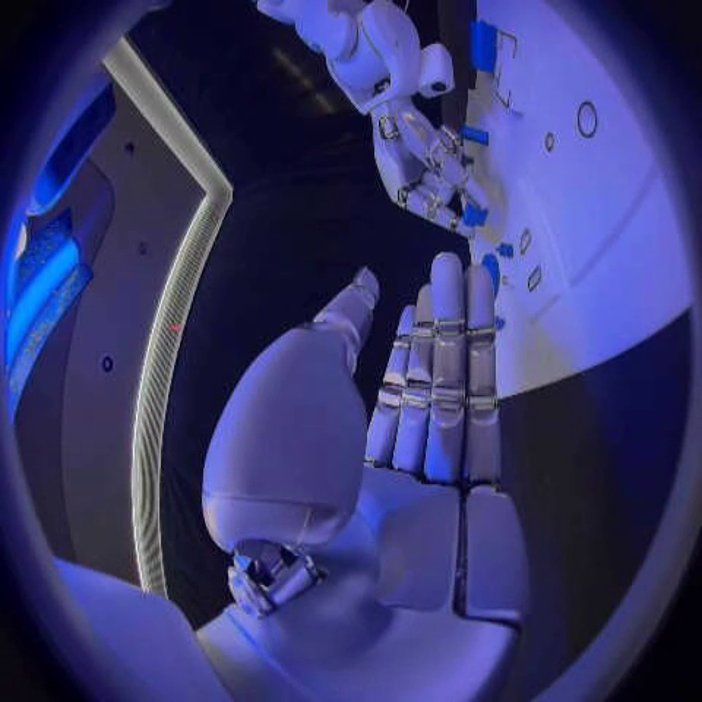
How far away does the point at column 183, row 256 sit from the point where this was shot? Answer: About 117.3 cm.
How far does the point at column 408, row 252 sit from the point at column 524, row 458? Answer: About 63.3 cm.
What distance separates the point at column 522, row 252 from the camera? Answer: About 16.1 cm.
